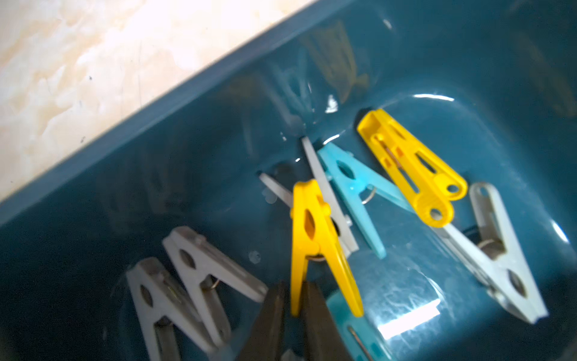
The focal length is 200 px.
Q: Tell me whether the hand should shift up or down, as the wrist camera sees it, to point at the yellow clothespin at pixel (315, 244). Answer in a sentence.
A: From the wrist cam's viewpoint, getting the tool on the yellow clothespin at pixel (315, 244) means going up.
Q: Which way must you shift to be aligned with the yellow clothespin at pixel (315, 244): left or right? Answer in a sentence.
A: For alignment with the yellow clothespin at pixel (315, 244), the direction of travel is right.
